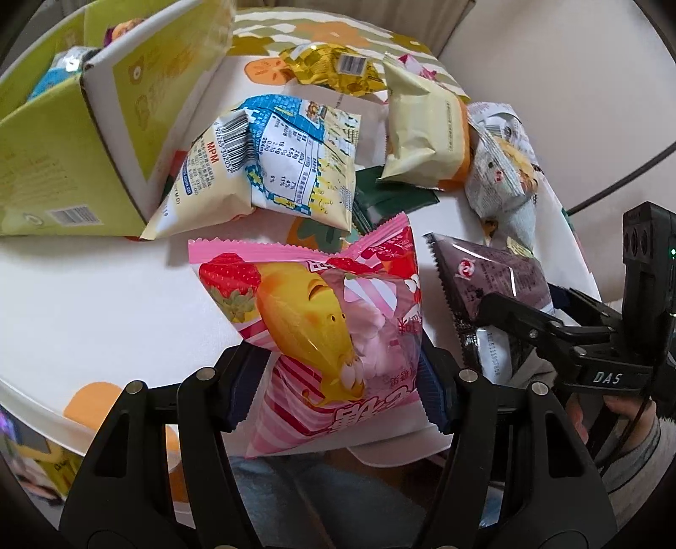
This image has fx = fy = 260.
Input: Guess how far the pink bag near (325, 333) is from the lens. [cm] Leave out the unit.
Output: 7.7
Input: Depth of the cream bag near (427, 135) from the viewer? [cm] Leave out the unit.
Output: 16.4
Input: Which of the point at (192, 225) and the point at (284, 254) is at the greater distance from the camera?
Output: point at (192, 225)
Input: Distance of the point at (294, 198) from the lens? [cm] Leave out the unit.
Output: 12.2
